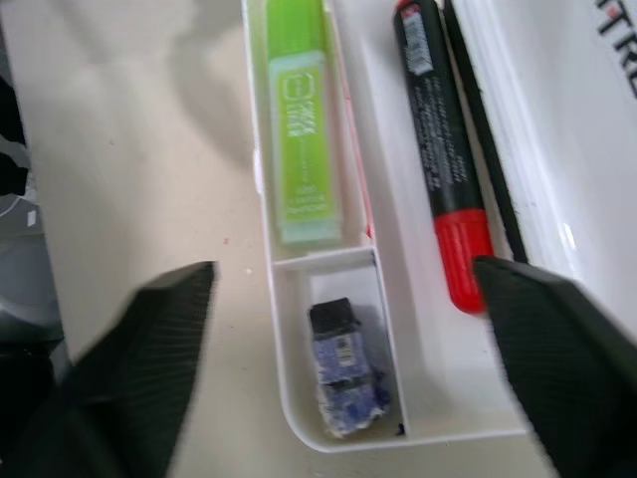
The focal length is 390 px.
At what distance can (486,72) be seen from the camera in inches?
5.75

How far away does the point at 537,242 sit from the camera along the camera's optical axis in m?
0.134

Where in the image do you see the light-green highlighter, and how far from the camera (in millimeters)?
(298, 128), 156 millimeters

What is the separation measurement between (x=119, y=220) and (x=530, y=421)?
0.179 m

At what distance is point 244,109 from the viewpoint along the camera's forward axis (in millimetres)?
190

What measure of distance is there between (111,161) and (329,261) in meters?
0.123

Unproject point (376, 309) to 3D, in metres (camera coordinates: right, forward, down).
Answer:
(0.024, 0.153, 0.028)

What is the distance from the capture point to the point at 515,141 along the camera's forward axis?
136mm

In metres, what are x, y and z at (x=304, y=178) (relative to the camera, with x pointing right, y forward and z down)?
(-0.004, 0.150, -0.022)

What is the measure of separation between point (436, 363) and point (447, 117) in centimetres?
9.2

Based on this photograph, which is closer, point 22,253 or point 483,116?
point 483,116

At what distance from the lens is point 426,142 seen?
0.151 metres

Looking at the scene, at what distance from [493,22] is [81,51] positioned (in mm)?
211

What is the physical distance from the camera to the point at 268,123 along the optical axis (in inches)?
6.68

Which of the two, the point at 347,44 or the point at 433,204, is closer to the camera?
the point at 433,204

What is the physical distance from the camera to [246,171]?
0.182 m

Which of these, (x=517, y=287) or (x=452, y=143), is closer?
(x=517, y=287)

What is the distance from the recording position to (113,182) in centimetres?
19.2

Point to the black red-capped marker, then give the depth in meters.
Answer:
[442, 149], 0.147 meters
